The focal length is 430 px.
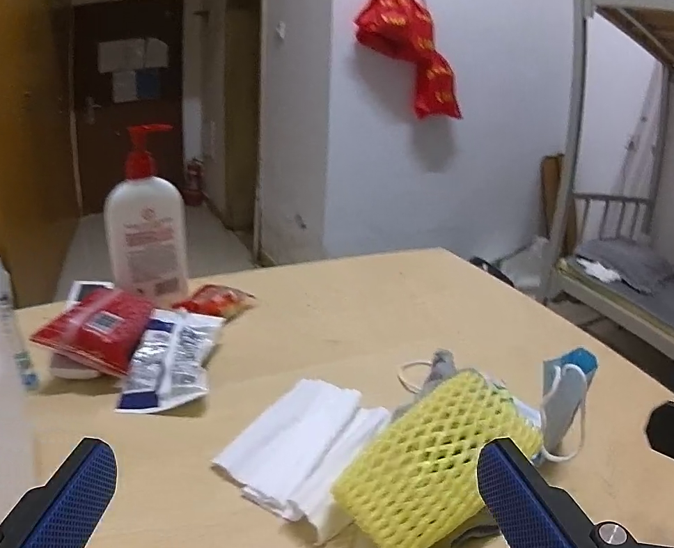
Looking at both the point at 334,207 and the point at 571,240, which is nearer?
the point at 334,207

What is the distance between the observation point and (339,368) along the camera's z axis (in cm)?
36.9

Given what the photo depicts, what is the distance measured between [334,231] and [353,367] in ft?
4.679

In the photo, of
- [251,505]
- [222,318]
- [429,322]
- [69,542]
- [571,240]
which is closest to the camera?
[69,542]

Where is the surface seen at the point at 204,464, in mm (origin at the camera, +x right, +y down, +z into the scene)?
(-86, 125, 253)

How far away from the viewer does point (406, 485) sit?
0.195m

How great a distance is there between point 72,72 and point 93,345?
3.935 metres

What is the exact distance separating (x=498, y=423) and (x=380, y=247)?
5.600 feet

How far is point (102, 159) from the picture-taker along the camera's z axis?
11.271 feet

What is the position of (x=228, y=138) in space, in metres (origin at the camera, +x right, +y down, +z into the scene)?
(-0.749, -0.975, 2.888)

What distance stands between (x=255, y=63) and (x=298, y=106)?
3.563 feet

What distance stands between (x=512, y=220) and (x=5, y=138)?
2492 mm

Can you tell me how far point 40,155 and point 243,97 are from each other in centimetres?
138.4

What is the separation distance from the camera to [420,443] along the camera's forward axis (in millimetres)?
212

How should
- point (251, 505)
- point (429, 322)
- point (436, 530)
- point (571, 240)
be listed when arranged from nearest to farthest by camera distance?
point (436, 530) < point (251, 505) < point (429, 322) < point (571, 240)

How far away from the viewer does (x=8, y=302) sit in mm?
278

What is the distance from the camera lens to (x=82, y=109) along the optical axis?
3.180 metres

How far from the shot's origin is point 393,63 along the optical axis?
1.603 m

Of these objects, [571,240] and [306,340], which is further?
[571,240]

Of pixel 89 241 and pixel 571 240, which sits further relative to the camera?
pixel 89 241

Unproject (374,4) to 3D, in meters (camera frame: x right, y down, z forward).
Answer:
(0.165, -1.035, 1.408)

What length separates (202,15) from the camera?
3.203m

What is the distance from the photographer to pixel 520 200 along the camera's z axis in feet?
7.311
